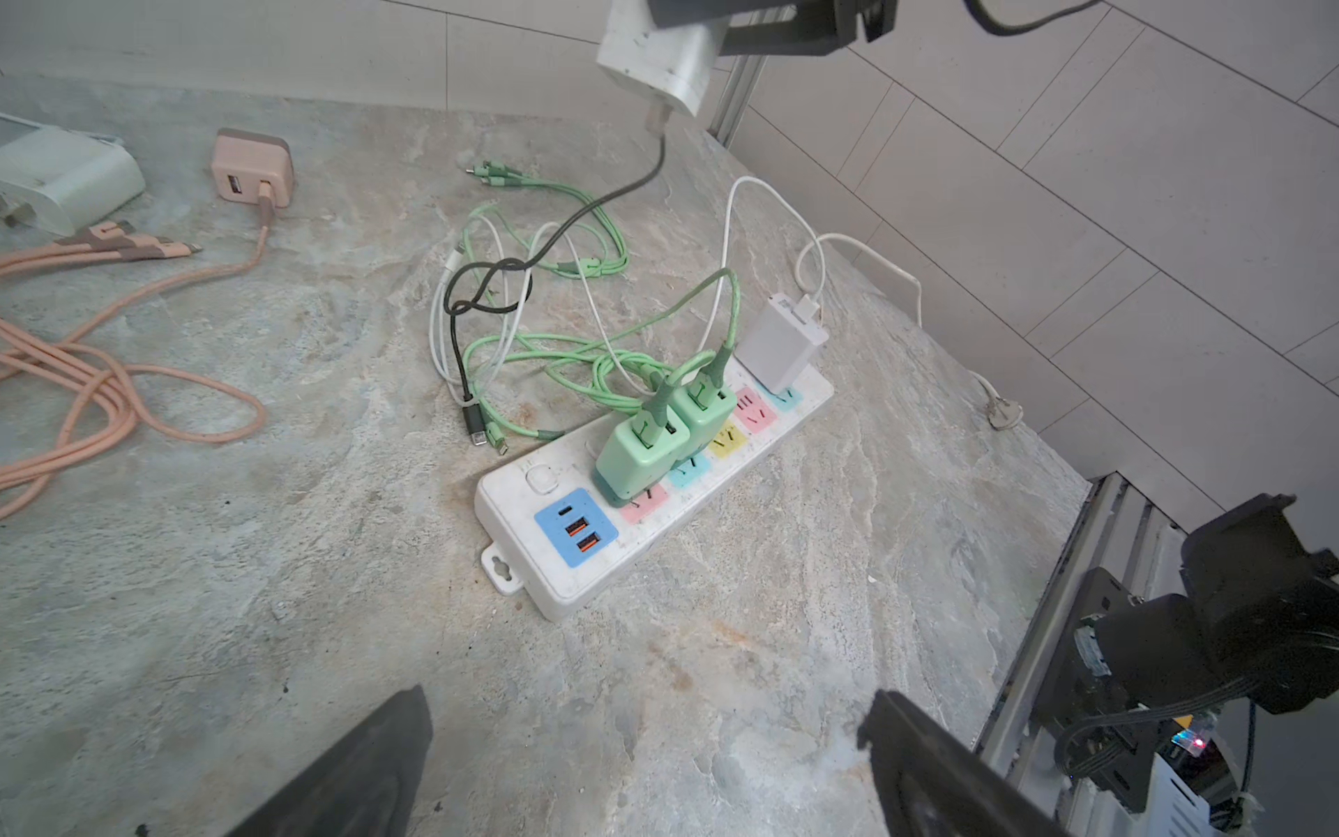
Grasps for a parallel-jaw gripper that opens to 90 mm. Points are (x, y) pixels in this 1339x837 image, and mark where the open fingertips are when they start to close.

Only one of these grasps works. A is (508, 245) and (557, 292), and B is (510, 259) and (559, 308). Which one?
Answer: A

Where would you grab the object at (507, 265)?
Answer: [[513, 251], [553, 281]]

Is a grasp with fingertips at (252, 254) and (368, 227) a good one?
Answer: No

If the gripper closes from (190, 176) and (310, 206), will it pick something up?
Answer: Yes

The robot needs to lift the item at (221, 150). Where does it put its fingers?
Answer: [[193, 197], [296, 213]]

